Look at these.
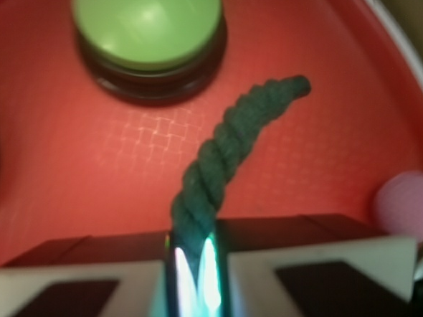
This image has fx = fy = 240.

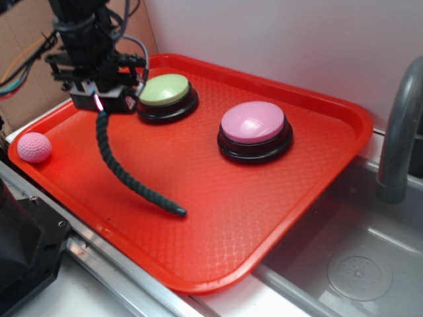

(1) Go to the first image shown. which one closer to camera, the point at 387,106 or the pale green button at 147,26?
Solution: The pale green button at 147,26
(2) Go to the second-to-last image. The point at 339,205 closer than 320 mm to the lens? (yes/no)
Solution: Yes
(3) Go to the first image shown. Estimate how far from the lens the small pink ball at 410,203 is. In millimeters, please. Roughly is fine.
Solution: 129 mm
